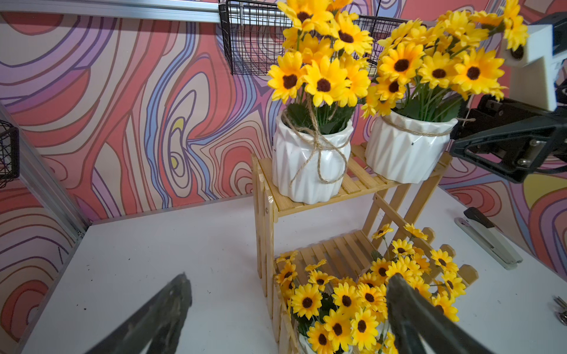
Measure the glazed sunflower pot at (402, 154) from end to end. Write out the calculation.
Real size ≈ 7.9 cm
Edges: (398, 182), (416, 120)
Size in the image = √((416 - 398)² + (182 - 120)²) = 65 px
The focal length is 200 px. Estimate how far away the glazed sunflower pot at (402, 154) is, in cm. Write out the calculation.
Distance = focal length · real size / size in the image = 200 · 7.9 / 65 = 24.3 cm
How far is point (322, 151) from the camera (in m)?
0.19
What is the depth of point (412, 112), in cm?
23.5
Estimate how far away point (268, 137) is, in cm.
60.8
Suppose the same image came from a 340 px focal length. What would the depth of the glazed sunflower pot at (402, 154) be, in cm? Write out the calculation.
Distance = focal length · real size / size in the image = 340 · 7.9 / 65 = 41.3 cm
